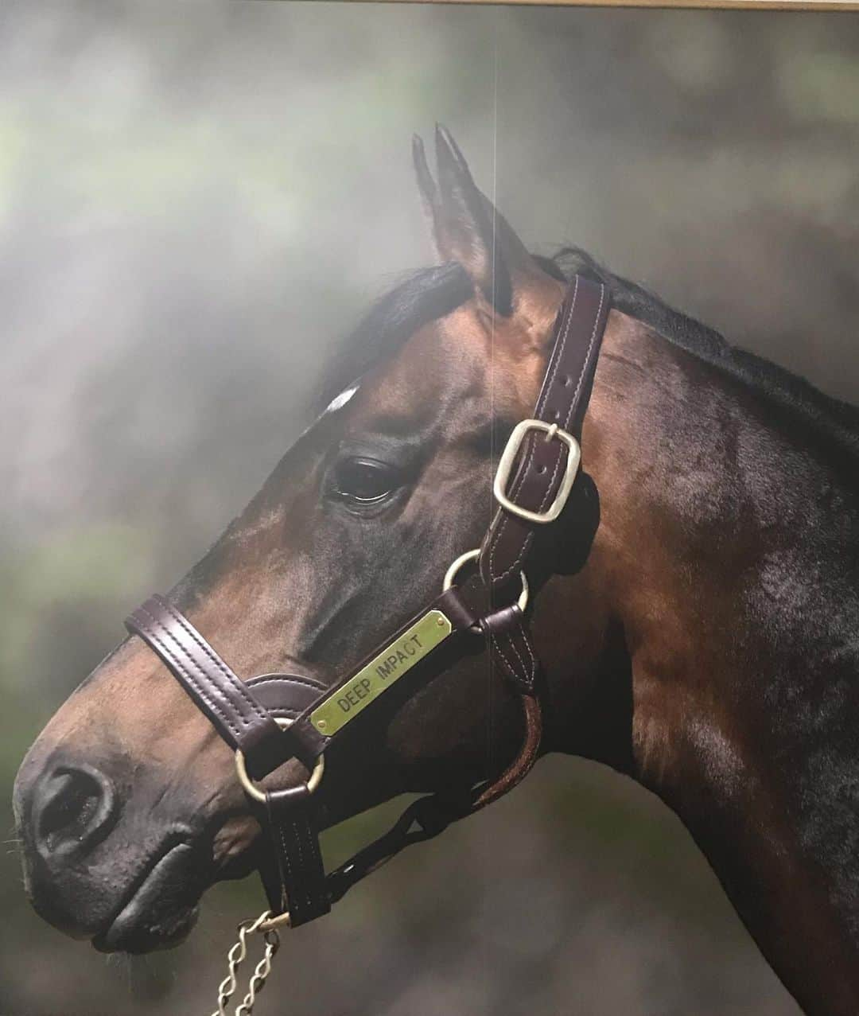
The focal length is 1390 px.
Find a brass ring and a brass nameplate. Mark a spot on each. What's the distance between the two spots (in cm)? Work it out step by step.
Brass ring: at (254, 787), depth: about 100.2 cm
Brass nameplate: at (381, 673), depth: about 99.7 cm
Difference in the image plane: about 12.3 cm
Depth difference = 100.2 - 99.7 = 0.5 cm
Total distance = sqrt(difference in the image plane^2 + depth difference^2) = sqrt(12.3^2 + 0.5^2) = 12.3 cm
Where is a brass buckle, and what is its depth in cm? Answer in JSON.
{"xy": [512, 459], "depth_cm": 100.0}
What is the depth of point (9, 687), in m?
1.104
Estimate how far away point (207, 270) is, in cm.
111.3
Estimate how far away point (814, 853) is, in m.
0.950
